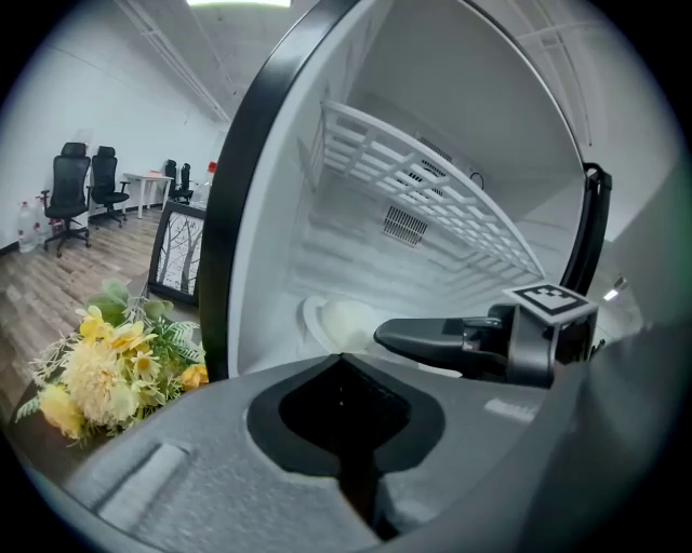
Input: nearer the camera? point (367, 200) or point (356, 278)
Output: point (367, 200)
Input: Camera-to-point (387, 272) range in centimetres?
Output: 32.3 centimetres
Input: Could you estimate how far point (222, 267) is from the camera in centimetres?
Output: 7.5 centimetres
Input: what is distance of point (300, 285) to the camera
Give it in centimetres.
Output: 30.2 centimetres
